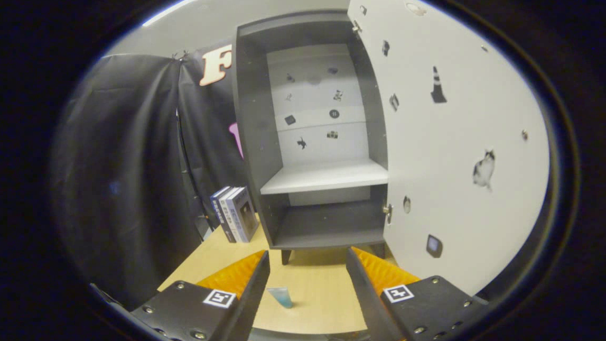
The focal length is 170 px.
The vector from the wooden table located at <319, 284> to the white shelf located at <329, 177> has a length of 37.4 centimeters.
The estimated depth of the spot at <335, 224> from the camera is 55.1 centimeters.
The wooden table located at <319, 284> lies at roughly 41.3 centimeters from the camera.
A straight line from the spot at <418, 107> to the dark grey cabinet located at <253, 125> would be 40.0 centimeters long.
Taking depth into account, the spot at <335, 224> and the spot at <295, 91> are 59.8 centimeters apart.
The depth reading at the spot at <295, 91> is 63.1 centimeters.
